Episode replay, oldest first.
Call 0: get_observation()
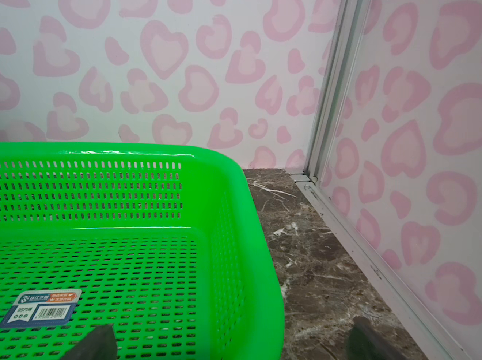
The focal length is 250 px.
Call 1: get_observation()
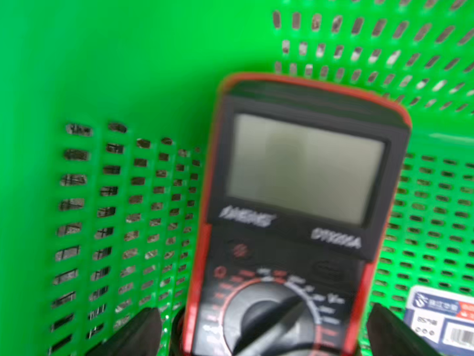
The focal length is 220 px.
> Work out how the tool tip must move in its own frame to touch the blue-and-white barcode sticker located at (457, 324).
Should be 112 mm right, 33 mm down and 22 mm forward.
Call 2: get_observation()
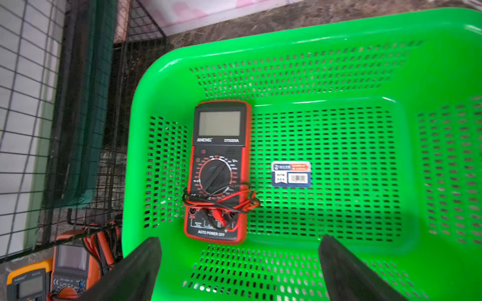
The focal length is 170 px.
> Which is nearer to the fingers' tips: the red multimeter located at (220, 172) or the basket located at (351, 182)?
The red multimeter is nearest.
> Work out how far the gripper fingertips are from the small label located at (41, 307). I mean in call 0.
approx 214 mm
